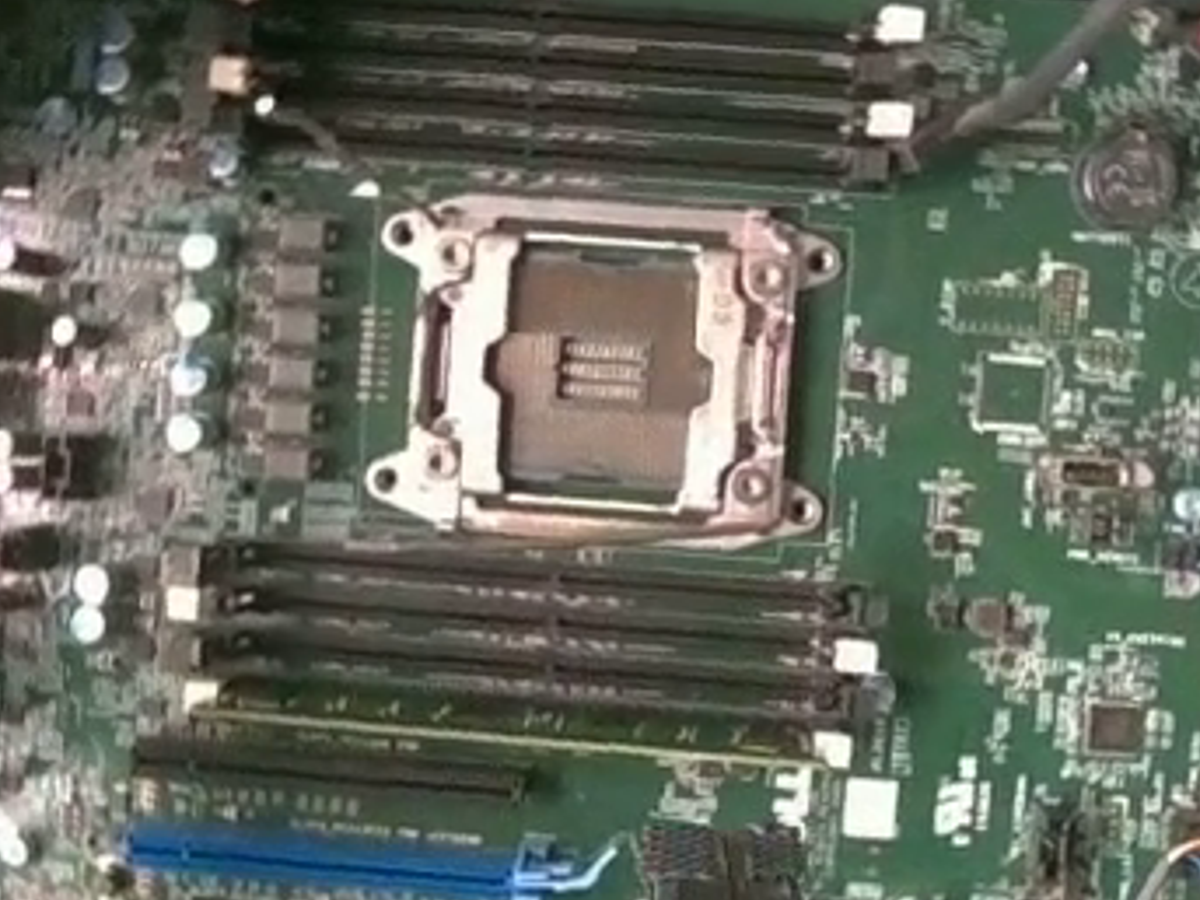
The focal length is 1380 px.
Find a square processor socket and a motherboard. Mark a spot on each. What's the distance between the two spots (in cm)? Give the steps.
Square processor socket: pixel (606, 344), depth ≈ 31.1 cm
Motherboard: pixel (530, 457), depth ≈ 31.1 cm
Gap in the image plane ≈ 3.1 cm
Depth gap = 31.1 - 31.1 = 0.0 cm
Total distance = √(gap in the image plane² + depth gap²) = √(3.1² + 0.0²) = 3.1 cm
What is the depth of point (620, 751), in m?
0.315
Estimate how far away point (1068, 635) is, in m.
0.312
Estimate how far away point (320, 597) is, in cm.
31.4
